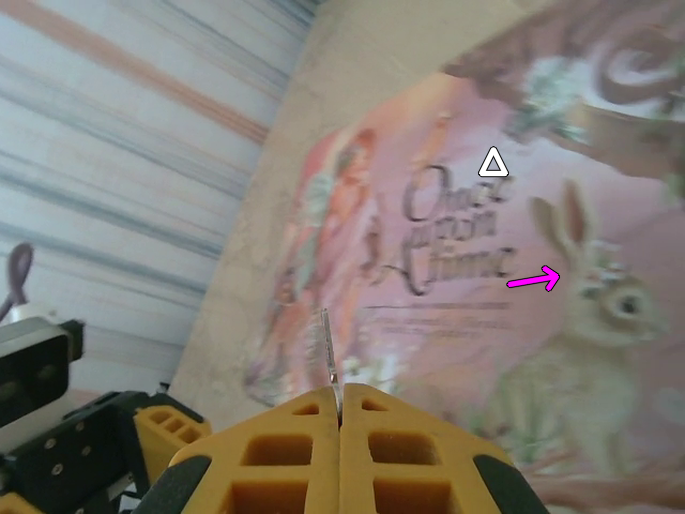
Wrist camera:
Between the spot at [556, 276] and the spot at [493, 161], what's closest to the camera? spot at [556, 276]
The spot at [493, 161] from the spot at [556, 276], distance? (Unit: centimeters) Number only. 5.4
